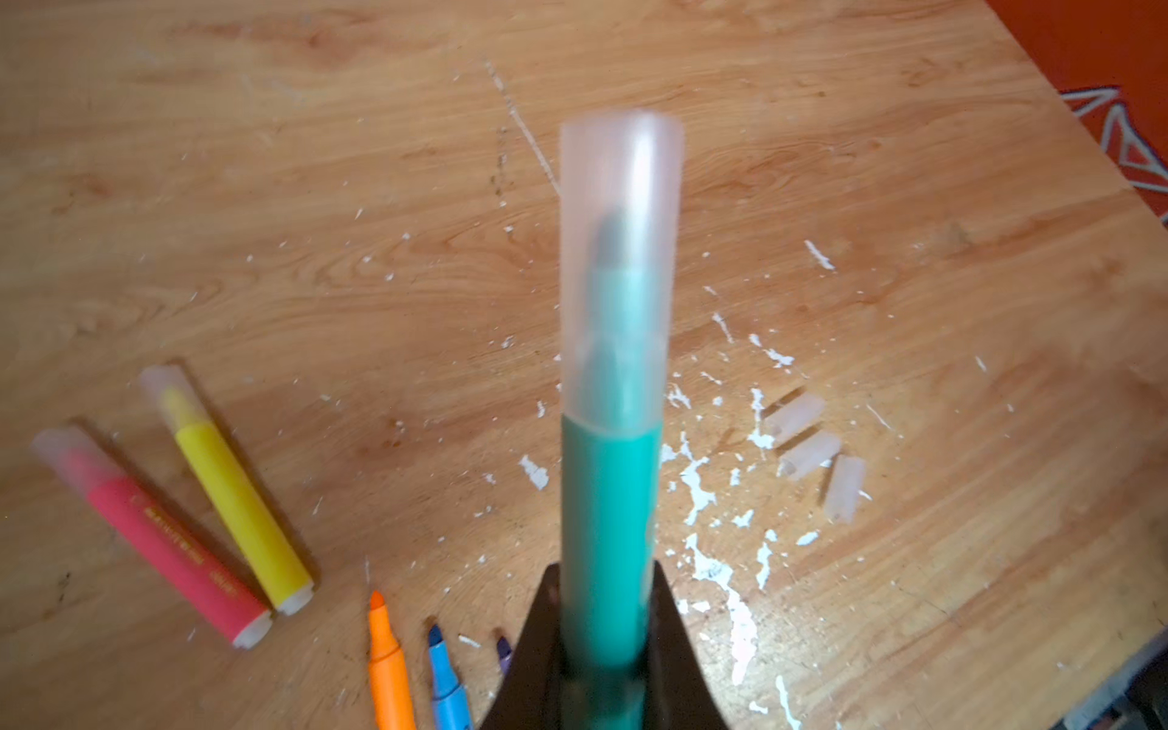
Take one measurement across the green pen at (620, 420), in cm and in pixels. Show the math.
Physical size: about 1.4 cm
Opposite edges: (562, 420), (662, 420)
Apparent size = 662 - 562 = 100 px
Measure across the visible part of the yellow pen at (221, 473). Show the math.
Physical size: about 13.6 cm
Opposite edges: (157, 366), (301, 607)
Apparent size = sqrt((301 - 157)^2 + (607 - 366)^2) = 281 px
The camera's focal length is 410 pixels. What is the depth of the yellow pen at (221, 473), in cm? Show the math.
Depth = focal length * physical size / apparent size = 410 * 13.6 / 281 = 19.8 cm
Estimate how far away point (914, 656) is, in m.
0.23
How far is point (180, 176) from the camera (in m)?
0.25
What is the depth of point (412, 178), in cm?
27.6
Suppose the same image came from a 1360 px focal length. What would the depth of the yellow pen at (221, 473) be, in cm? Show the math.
Depth = focal length * physical size / apparent size = 1360 * 13.6 / 281 = 65.8 cm
